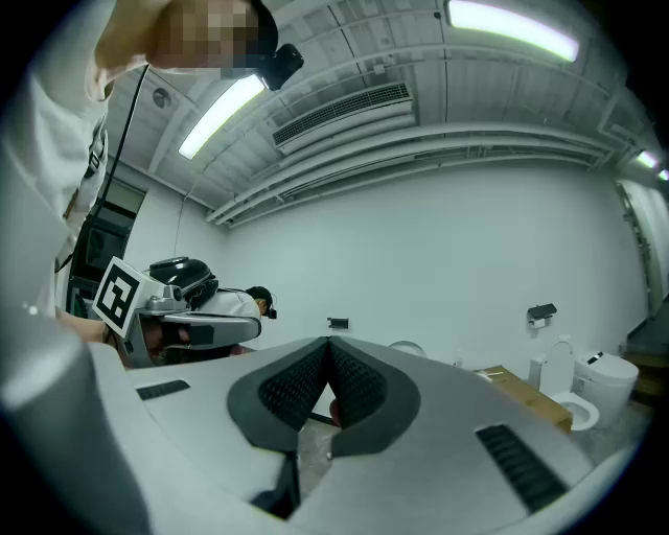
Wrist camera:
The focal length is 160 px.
[INFO] estimated 3D distance, point x=466, y=312 to point x=209, y=138 (m): 3.04
[INFO] estimated 3D distance, point x=248, y=275 to point x=363, y=172 (m): 2.01
[INFO] estimated 3D distance, point x=222, y=172 to point x=274, y=264 (m): 1.50
[INFO] point x=274, y=264 z-depth (m): 1.92
[INFO] camera proximity point x=466, y=312 vs point x=222, y=172: point x=466, y=312
[INFO] point x=248, y=275 depth (from camera) (m): 2.09
